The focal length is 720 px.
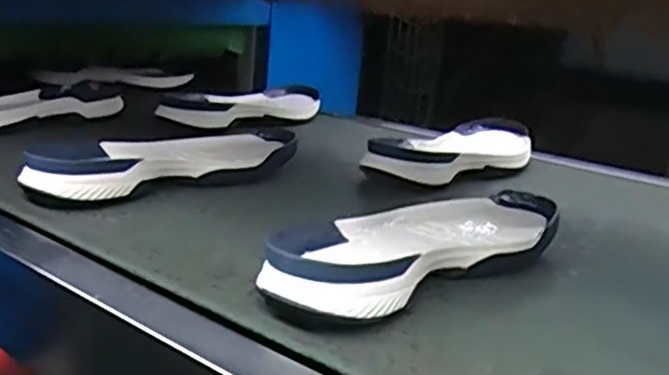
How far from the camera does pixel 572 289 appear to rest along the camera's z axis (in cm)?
62.0

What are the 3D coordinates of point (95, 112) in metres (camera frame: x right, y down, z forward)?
(-0.367, -0.116, 1.096)

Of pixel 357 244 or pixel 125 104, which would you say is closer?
pixel 357 244

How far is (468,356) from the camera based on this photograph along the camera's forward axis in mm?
477

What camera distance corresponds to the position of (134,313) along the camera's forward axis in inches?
19.33

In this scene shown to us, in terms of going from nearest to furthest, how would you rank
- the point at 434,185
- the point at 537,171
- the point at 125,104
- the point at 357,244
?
the point at 357,244, the point at 434,185, the point at 537,171, the point at 125,104

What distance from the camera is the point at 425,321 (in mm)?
526

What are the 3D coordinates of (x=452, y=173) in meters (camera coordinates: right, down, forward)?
(0.144, -0.017, 0.895)

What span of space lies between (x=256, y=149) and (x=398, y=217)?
262 millimetres

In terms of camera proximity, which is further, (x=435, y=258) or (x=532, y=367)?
(x=435, y=258)

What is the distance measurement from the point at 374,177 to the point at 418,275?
360 mm

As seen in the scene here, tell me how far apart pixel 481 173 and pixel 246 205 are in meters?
0.34

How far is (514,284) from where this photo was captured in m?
0.61

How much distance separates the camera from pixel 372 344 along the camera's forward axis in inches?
19.02

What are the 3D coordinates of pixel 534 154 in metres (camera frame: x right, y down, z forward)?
(0.291, -0.049, 1.068)

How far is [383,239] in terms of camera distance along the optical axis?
627 millimetres

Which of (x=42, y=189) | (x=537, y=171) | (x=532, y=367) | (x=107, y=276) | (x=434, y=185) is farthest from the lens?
(x=537, y=171)

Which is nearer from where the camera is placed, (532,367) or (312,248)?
(532,367)

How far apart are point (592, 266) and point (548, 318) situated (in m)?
0.15

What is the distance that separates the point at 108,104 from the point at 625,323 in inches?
32.77

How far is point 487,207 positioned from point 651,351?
25.7cm

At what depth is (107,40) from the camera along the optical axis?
1.22 m

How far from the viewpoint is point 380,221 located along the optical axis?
2.125ft
